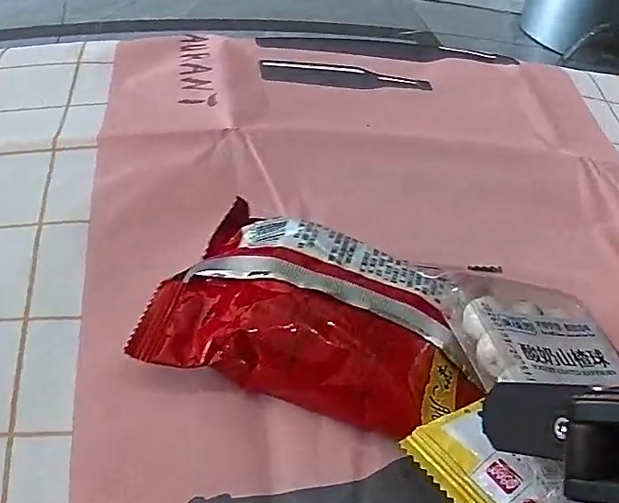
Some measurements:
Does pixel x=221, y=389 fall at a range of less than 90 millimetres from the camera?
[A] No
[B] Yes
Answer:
A
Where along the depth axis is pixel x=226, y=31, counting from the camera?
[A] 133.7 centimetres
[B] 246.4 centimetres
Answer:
A
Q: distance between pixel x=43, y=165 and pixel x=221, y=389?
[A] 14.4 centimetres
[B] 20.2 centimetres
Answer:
A
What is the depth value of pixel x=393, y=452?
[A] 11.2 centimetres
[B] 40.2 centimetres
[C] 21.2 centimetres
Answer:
C
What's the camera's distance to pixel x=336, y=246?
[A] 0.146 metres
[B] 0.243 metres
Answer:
B
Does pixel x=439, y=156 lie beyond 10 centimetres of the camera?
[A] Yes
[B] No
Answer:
A
